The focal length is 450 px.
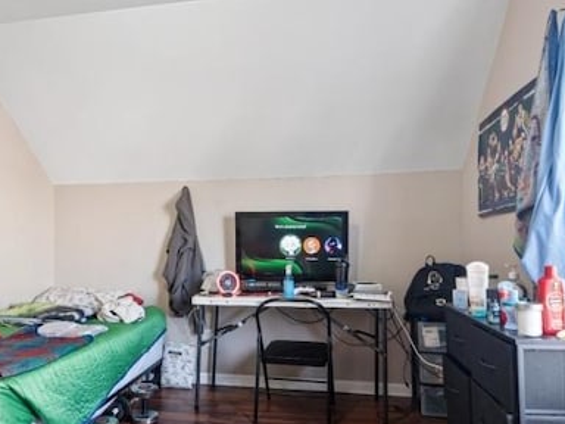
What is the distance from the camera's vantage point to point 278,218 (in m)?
3.44

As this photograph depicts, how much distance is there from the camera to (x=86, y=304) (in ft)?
10.4

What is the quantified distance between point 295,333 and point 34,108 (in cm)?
264

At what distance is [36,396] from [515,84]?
277cm

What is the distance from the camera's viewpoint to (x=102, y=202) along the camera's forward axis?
12.3 ft

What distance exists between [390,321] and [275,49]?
2105mm

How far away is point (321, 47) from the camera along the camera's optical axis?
2.91m

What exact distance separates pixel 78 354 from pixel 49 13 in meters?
2.10

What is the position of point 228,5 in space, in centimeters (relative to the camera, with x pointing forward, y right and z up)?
(272, -33, 122)

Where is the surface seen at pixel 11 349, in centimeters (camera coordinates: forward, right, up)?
(212, -139, -70)

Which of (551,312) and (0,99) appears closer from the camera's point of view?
(551,312)

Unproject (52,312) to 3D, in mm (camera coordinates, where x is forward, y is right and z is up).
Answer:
(2857, -1570, -686)

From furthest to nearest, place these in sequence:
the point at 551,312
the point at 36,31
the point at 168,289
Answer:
1. the point at 168,289
2. the point at 36,31
3. the point at 551,312

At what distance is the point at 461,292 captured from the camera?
217 centimetres

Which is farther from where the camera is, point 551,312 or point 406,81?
point 406,81

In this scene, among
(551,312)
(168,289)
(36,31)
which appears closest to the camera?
(551,312)

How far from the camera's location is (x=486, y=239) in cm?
286

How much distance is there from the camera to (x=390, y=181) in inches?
139

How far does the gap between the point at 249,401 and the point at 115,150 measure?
221 centimetres

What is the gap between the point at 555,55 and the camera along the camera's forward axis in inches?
73.8

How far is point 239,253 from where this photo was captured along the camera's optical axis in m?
3.46

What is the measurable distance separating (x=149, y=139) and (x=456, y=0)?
2221 mm
